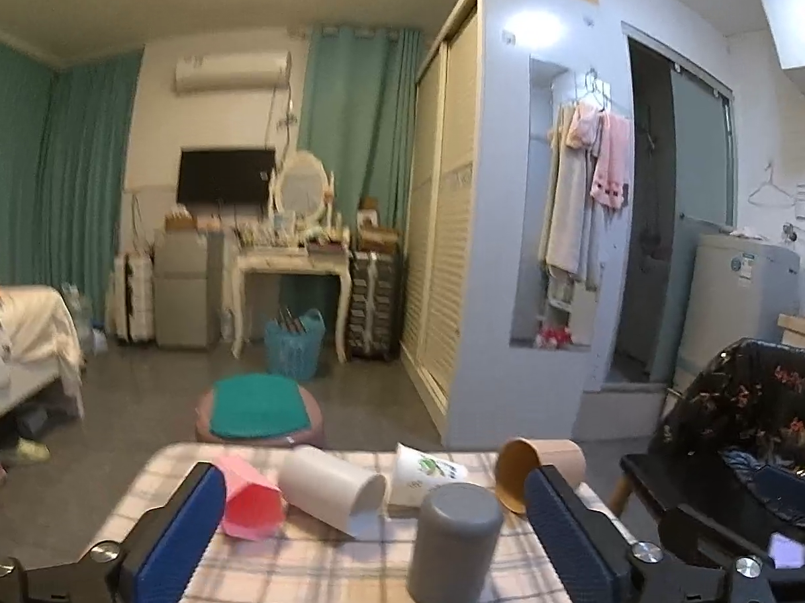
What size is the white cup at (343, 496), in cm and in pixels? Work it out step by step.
True size ~ 11.9 cm
Edges: (279, 471), (381, 511)
Size in the image = sqrt((381 - 279)**2 + (511 - 471)**2) = 110 px
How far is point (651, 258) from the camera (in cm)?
215.8
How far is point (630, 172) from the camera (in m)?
1.344
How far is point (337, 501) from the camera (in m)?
0.375
